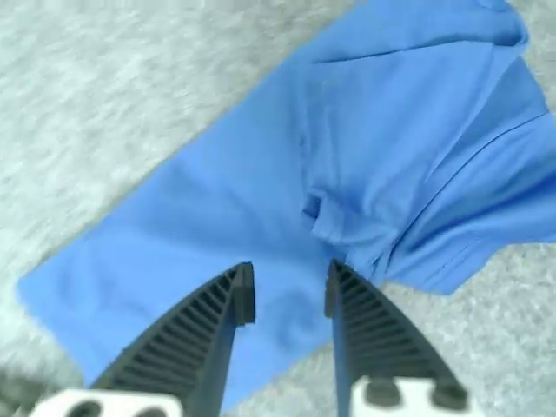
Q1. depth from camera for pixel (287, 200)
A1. It's about 247mm away.

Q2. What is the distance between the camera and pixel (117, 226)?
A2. I'd say 246mm.

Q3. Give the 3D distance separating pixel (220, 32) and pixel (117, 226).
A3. Around 135mm.

